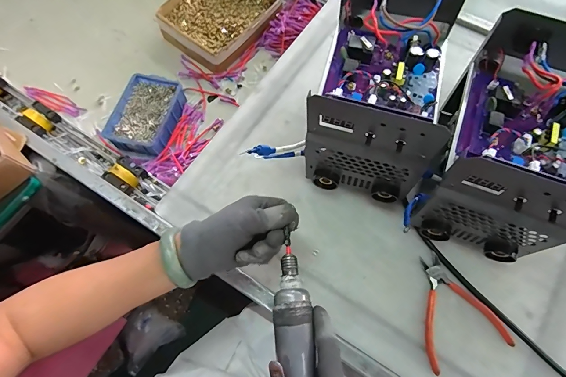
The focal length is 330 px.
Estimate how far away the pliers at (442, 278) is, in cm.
43.6
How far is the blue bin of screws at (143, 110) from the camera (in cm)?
61.5
